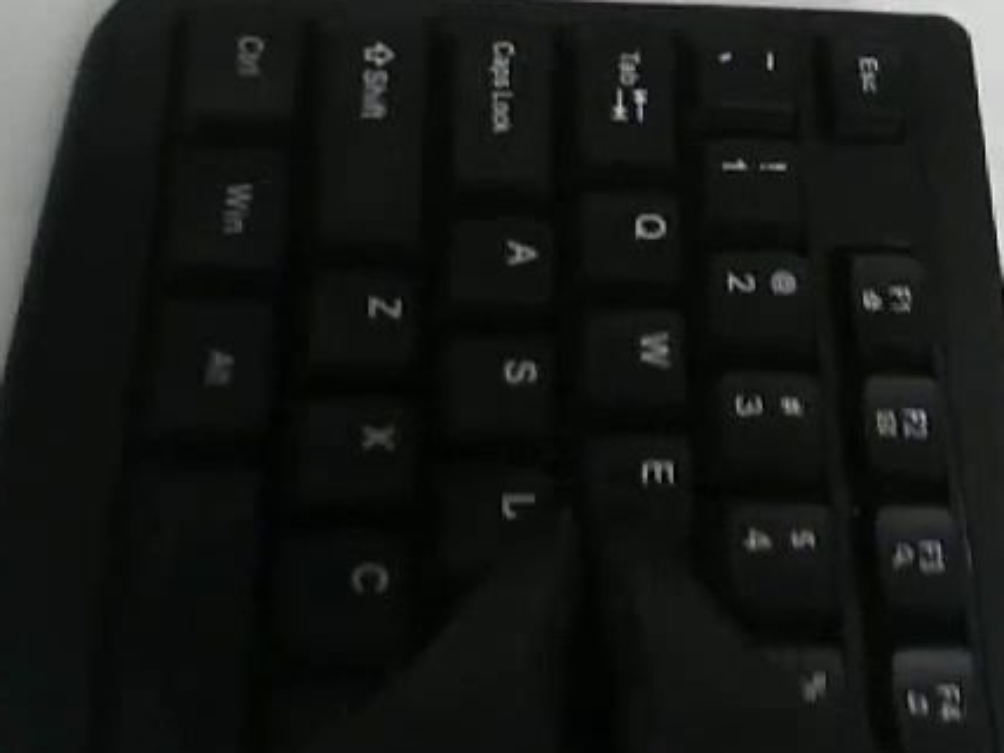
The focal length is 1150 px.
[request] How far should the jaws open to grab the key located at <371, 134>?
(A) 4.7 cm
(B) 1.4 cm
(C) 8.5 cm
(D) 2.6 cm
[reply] B
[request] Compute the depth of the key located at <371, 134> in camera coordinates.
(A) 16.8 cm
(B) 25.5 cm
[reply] A
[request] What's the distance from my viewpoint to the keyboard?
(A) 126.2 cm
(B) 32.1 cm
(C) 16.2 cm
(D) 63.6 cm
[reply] C
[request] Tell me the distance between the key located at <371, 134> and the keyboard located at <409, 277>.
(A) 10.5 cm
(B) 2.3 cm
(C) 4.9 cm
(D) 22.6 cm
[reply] B
